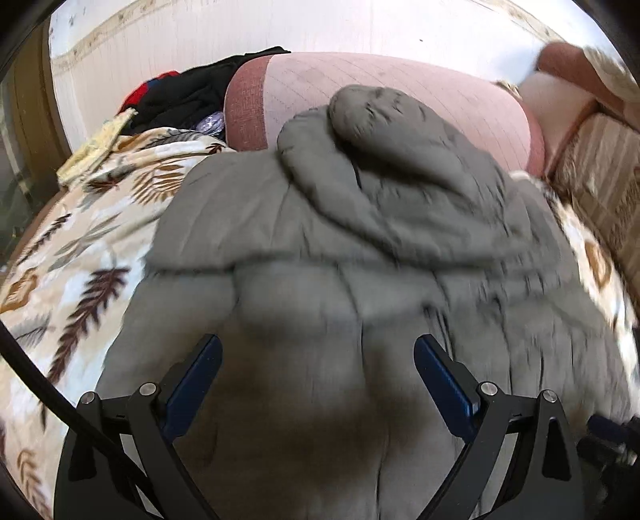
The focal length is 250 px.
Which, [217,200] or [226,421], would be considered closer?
[226,421]

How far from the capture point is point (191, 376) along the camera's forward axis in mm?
76

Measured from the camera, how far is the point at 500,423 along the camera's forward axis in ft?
0.15

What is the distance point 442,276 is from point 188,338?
187mm

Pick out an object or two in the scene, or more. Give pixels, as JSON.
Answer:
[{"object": "bed", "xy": [72, 248]}]

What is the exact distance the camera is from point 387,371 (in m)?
0.14

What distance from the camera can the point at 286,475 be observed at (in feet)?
0.32

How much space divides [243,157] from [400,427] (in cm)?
28.5

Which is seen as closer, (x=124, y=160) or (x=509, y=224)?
(x=509, y=224)

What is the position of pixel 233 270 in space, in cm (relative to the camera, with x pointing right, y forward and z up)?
(-6.0, 16.8, -0.2)

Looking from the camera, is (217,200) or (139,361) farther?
(217,200)

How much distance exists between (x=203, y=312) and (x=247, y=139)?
40.8cm

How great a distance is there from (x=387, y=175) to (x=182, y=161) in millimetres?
383

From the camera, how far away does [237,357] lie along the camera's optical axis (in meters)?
0.14

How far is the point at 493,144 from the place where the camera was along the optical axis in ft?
1.30

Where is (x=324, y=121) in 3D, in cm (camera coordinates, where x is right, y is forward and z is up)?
(0.6, 22.1, 15.0)

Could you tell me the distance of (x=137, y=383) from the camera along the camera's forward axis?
120 millimetres

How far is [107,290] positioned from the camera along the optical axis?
195 mm
